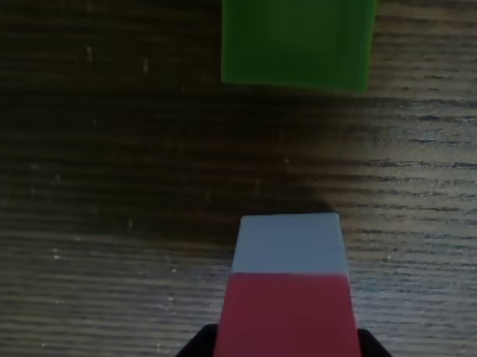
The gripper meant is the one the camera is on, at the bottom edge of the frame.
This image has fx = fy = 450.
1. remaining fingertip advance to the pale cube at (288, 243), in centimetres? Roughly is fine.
That'd be 2 centimetres.
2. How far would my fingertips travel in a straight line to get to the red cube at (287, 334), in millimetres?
Estimated at 18 millimetres.
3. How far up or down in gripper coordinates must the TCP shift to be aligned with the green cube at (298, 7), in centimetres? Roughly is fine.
Go 7 centimetres up.
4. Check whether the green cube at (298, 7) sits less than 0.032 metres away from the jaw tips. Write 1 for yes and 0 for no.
0
